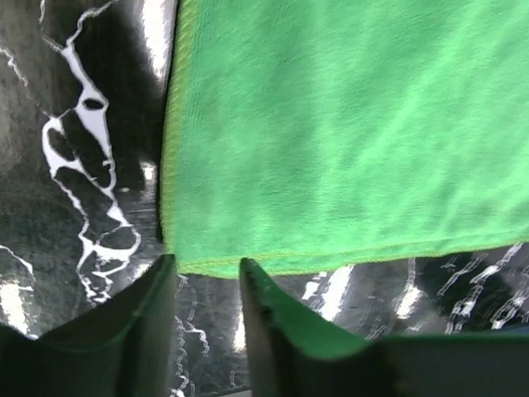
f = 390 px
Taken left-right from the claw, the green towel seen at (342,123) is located 0.06 m right.
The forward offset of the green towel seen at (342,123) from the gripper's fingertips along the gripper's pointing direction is 0.06 m.
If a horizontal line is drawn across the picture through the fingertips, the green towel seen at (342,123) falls above it.
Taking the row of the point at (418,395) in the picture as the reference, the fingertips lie above it.
